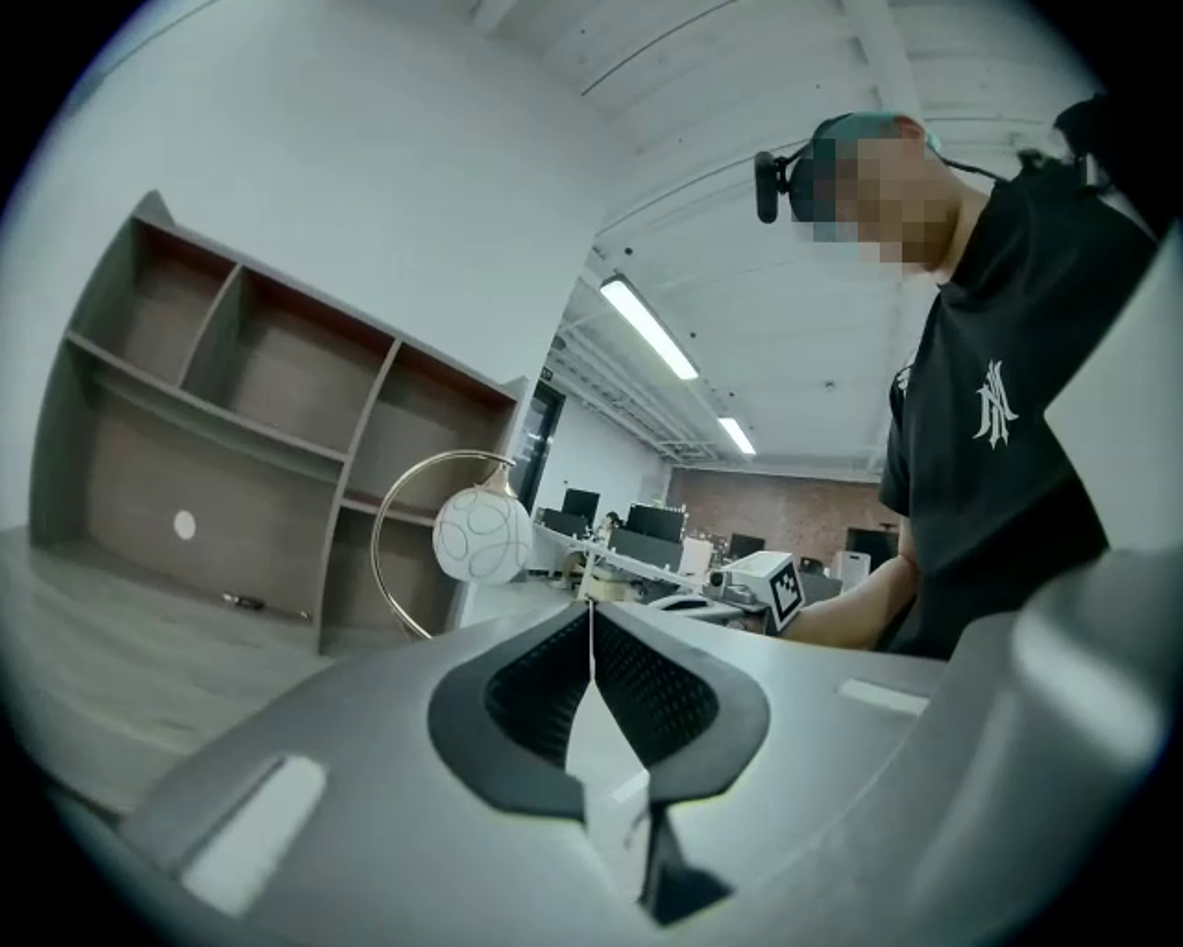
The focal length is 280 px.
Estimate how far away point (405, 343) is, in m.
0.389
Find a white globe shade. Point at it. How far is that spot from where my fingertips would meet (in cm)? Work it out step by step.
Where the fingertips would meet: at (611, 595), depth ~ 11.0 cm
White globe shade: at (483, 537), depth ~ 30.3 cm
Ahead = object depth - fingertip depth = 30.3 - 11.0 = 19.3 cm
Right of the fingertips ~ -13.3 cm
Down from the fingertips ~ 2.8 cm
Straight-line distance = sqrt(ahead**2 + right**2 + down**2) = sqrt(19.3**2 + (-13.3)**2 + 2.8**2) = 23.6 cm
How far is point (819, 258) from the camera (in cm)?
122.9
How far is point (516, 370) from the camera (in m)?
0.678
